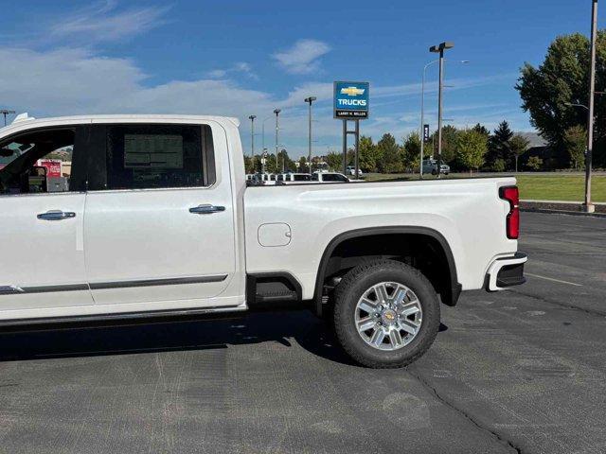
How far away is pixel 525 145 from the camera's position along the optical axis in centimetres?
7919

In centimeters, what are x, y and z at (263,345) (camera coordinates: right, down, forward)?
(-37, 113, 565)

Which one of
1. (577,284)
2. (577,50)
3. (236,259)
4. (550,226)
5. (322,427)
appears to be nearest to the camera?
(322,427)

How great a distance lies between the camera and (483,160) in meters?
73.4

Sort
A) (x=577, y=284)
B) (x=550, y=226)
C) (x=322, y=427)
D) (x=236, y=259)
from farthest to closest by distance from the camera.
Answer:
(x=550, y=226) → (x=577, y=284) → (x=236, y=259) → (x=322, y=427)

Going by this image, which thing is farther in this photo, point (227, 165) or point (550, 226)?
point (550, 226)

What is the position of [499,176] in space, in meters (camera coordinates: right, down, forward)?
(1.84, -0.47, 5.56)

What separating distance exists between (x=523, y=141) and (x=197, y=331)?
79.2m

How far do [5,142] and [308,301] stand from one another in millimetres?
2723

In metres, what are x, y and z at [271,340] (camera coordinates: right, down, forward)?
(-0.31, 1.12, 5.82)

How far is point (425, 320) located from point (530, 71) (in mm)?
77370

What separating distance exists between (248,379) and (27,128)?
2649mm

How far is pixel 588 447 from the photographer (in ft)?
11.6

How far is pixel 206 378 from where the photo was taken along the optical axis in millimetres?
4734

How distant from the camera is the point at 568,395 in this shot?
4336 millimetres

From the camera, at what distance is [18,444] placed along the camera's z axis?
11.9 ft

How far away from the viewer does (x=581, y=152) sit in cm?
6275

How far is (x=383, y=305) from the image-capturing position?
16.0 feet

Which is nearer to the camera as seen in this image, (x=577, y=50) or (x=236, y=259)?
(x=236, y=259)

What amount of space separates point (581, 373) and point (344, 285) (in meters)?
2.05

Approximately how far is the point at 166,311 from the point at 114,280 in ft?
1.51

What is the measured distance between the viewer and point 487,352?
17.7 ft

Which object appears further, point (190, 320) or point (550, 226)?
point (550, 226)
